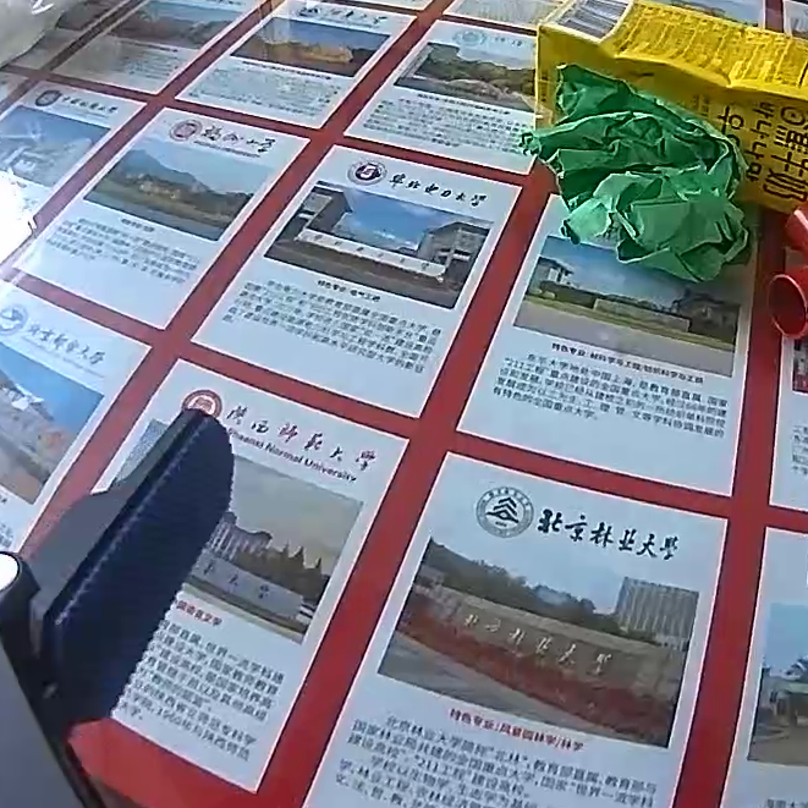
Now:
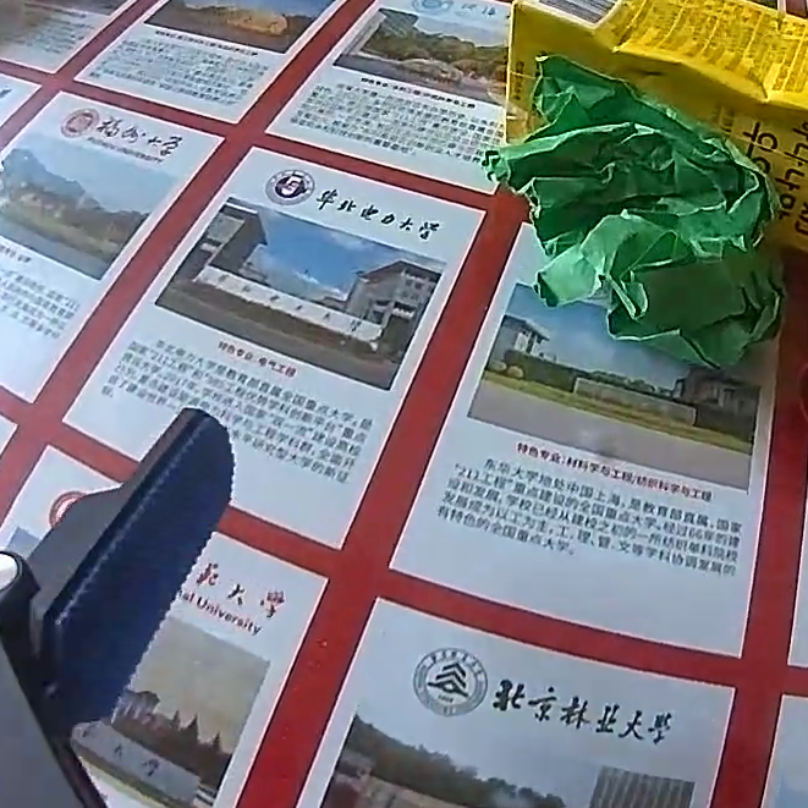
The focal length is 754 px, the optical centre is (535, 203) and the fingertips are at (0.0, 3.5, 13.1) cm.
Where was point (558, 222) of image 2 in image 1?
[577, 184]
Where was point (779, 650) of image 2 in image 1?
[762, 493]
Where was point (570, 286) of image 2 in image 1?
[587, 227]
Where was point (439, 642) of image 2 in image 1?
[495, 483]
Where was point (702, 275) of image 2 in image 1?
[685, 209]
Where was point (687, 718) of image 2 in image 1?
[690, 541]
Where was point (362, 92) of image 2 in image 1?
[419, 104]
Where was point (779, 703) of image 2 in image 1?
[764, 534]
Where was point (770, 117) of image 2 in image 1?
[736, 101]
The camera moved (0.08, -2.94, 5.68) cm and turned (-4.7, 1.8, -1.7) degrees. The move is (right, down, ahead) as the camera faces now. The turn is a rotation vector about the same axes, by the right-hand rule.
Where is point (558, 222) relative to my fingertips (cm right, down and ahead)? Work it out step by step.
In image 1: (577, 184)
Lens distortion: small
With the camera's turn undone = (577, 184) rotated by (4.7, -1.8, 1.7) degrees = (555, 123)
Shift in y = 123 - 222 = -99 px
Pixels from centre = 123 - 203 = -80 px
Depth = (focal length * move down - pixels from centre * move ahead) / shift = (754 * (-2.94) - (-80) * 5.68) / (-99) = (-2216.76 - (-454.4)) / (-99) = -1762.36 / (-99) = 17.8 cm
Right of the camera = (x - centre x) * depth / focal length = (558 - 535) * 17.8 / 754 = 0.5 cm
Down from the camera = (y - centre y) * depth / focal length = (222 - 203) * 17.8 / 754 = 0.4 cm
From the fingertips = (right, down, depth) - fingertips = (0.5, 0.4, 17.8) - (0.0, 3.5, 13.1) = (0.5, -3.1, 4.7) cm
Between the fingers? no
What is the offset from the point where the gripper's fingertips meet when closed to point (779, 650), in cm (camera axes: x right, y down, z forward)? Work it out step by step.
In image 1: (762, 493)
Lens distortion: too large to triangulate
Depth by eye ≈ 12.7 cm
Right of the camera ≈ 4.9 cm
Down from the camera ≈ 9.0 cm
From the fingertips = (right, down, depth) - fingertips = (4.9, 9.0, 12.7) - (0.0, 3.5, 13.1) = (4.9, 5.5, -0.4) cm
Between the fingers? no
